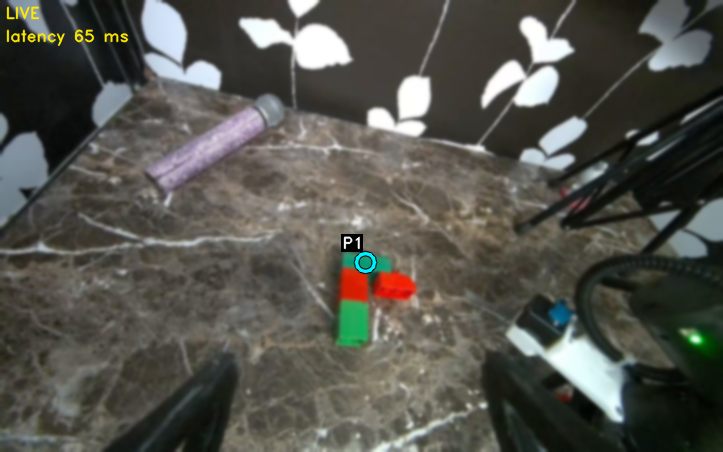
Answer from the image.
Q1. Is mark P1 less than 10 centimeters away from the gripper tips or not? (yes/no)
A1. no

